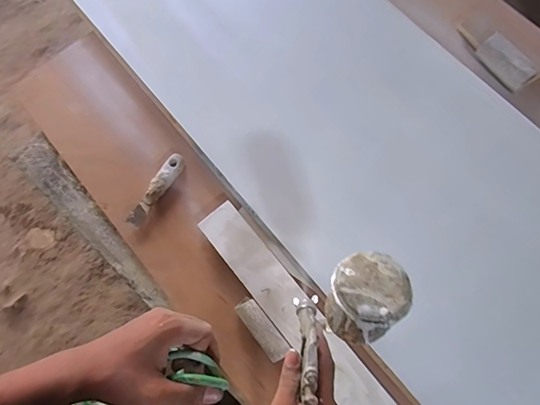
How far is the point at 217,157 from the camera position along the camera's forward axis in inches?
28.52

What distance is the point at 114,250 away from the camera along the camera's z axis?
68.2 centimetres

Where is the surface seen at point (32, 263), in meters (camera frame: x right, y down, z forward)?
(-0.869, 0.225, 1.406)

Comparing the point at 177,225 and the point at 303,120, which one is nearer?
the point at 177,225

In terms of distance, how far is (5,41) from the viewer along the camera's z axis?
1.607 m

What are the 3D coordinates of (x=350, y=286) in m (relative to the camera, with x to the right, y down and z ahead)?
(0.081, 0.085, 0.387)

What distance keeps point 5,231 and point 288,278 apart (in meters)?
1.277

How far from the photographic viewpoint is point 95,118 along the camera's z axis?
0.735 m

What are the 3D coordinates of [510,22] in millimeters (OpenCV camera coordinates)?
(464, -348, 741)

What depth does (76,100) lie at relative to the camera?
2.429ft

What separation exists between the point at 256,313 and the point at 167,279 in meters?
0.169

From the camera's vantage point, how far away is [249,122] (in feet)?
2.522

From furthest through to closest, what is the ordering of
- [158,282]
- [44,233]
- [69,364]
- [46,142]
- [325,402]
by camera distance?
[44,233], [46,142], [158,282], [325,402], [69,364]

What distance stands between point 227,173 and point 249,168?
43 mm

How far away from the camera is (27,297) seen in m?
1.356

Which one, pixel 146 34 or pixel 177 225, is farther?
pixel 146 34

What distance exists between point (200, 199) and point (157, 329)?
0.348 m

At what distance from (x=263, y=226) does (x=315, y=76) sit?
0.335 meters

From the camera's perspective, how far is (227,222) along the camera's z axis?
65.7cm

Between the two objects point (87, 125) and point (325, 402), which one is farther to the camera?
point (87, 125)

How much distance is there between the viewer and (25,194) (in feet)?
4.754

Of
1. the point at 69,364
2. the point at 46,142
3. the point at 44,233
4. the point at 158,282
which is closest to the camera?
the point at 69,364

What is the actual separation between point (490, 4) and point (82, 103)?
795 mm
